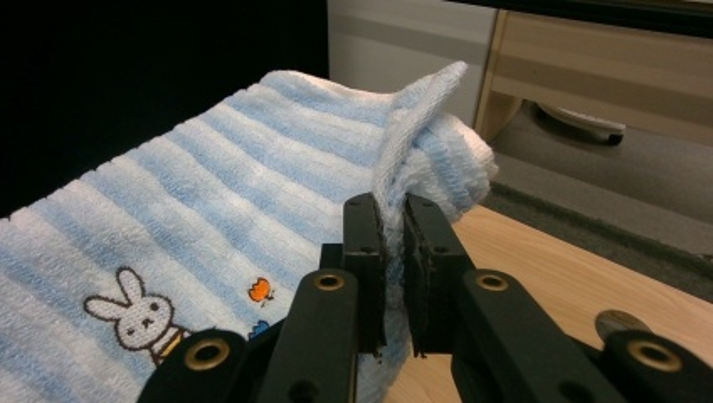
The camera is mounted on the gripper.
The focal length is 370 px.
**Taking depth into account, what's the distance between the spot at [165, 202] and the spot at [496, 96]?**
~148.7 centimetres

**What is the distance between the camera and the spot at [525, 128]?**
171.0 centimetres or so.

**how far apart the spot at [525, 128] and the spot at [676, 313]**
152.1 centimetres or so.

